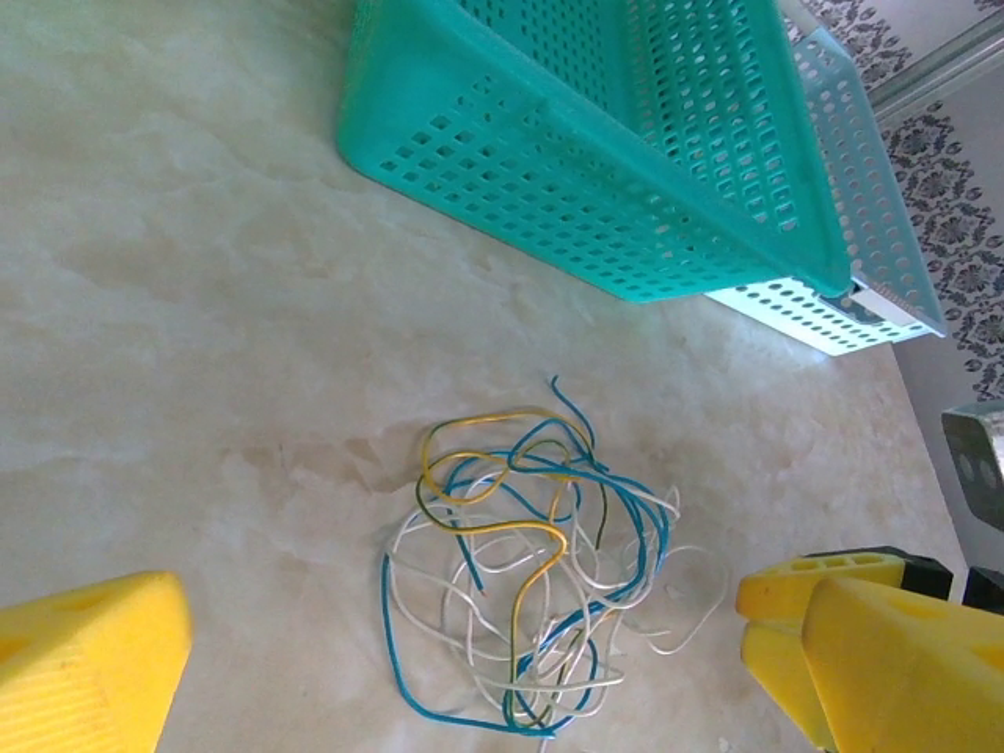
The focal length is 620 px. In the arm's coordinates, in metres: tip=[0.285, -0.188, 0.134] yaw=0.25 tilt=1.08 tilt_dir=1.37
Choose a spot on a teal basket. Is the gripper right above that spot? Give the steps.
Teal basket: pixel (625, 140)
Spot straight below the gripper: (232, 641)
Error right in the picture ≈ 0.062 m
Error up in the picture ≈ 0.148 m
Picture right, in the arm's axes = (cos(yaw), sin(yaw)) = (cos(0.25), sin(0.25)) = (0.969, 0.247)
Picture up, in the arm's axes = (-sin(yaw), cos(yaw)) = (-0.247, 0.969)
Move = error right × picture right + error up × picture up = 0.062 × (0.969, 0.247) + 0.148 × (-0.247, 0.969) = (0.024, 0.159) m
Goal = tip + move = (0.285, -0.188) + (0.024, 0.159) = (0.309, -0.029) m
Length of the move = √(0.024² + 0.159²) = 0.161 m
Lined up (within 0.02 m)? 0.161 ≥ 0.02, so no
